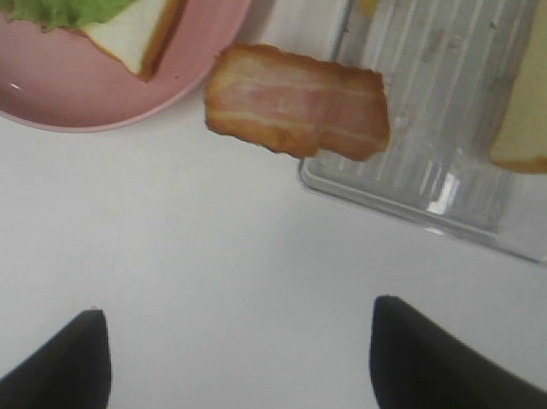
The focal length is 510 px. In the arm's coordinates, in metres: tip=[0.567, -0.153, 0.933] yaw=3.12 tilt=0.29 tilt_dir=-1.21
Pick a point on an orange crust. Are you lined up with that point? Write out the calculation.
Orange crust: pixel (281, 139)
Where the gripper would land: (258, 231)
Gap right in the picture ≈ 0.013 m
Gap up in the picture ≈ 0.052 m
Picture right, in the arm's axes = (cos(yaw), sin(yaw)) = (cos(3.12), sin(3.12)) = (-1.000, 0.022)
Picture up, in the arm's axes = (-sin(yaw), cos(yaw)) = (-0.022, -1.000)
Move = gap right × picture right + gap up × picture up = 0.013 × (-1.000, 0.022) + 0.052 × (-0.022, -1.000) = (-0.014, -0.052) m
New position = tip + move = (0.567, -0.153) + (-0.014, -0.052) = (0.553, -0.205) m
Length of the move = √((-0.014)² + (-0.052)²) = 0.054 m
Lined up (within 0.02 m)? 0.054 ≥ 0.02, so no
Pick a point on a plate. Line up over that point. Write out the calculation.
Plate: pixel (50, 80)
Where the gripper would land: (258, 231)
Gap right in the picture ≈ -0.121 m
Gap up in the picture ≈ 0.087 m
Picture right, in the arm's axes = (cos(yaw), sin(yaw)) = (cos(3.12), sin(3.12)) = (-1.000, 0.022)
Picture up, in the arm's axes = (-sin(yaw), cos(yaw)) = (-0.022, -1.000)
Move = gap right × picture right + gap up × picture up = -0.121 × (-1.000, 0.022) + 0.087 × (-0.022, -1.000) = (0.119, -0.090) m
New position = tip + move = (0.567, -0.153) + (0.119, -0.090) = (0.686, -0.243) m
Length of the move = √(0.119² + (-0.090)²) = 0.149 m
Lined up already (within 0.02 m)? 0.149 ≥ 0.02, so no
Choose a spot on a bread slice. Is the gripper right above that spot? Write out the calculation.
Bread slice: pixel (523, 149)
Where the gripper would land: (258, 231)
Gap right in the picture ≈ 0.131 m
Gap up in the picture ≈ 0.049 m
Picture right, in the arm's axes = (cos(yaw), sin(yaw)) = (cos(3.12), sin(3.12)) = (-1.000, 0.022)
Picture up, in the arm's axes = (-sin(yaw), cos(yaw)) = (-0.022, -1.000)
Move = gap right × picture right + gap up × picture up = 0.131 × (-1.000, 0.022) + 0.049 × (-0.022, -1.000) = (-0.132, -0.046) m
New position = tip + move = (0.567, -0.153) + (-0.132, -0.046) = (0.435, -0.199) m
Length of the move = √((-0.132)² + (-0.046)²) = 0.140 m
Lined up (within 0.02 m)? 0.140 ≥ 0.02, so no
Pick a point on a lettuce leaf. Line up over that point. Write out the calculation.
Lettuce leaf: pixel (52, 4)
Where the gripper would land: (258, 231)
Gap right in the picture ≈ -0.110 m
Gap up in the picture ≈ 0.124 m
Picture right, in the arm's axes = (cos(yaw), sin(yaw)) = (cos(3.12), sin(3.12)) = (-1.000, 0.022)
Picture up, in the arm's axes = (-sin(yaw), cos(yaw)) = (-0.022, -1.000)
Move = gap right × picture right + gap up × picture up = -0.110 × (-1.000, 0.022) + 0.124 × (-0.022, -1.000) = (0.107, -0.126) m
New position = tip + move = (0.567, -0.153) + (0.107, -0.126) = (0.674, -0.279) m
Length of the move = √(0.107² + (-0.126)²) = 0.165 m
Lined up already (within 0.02 m)? 0.165 ≥ 0.02, so no
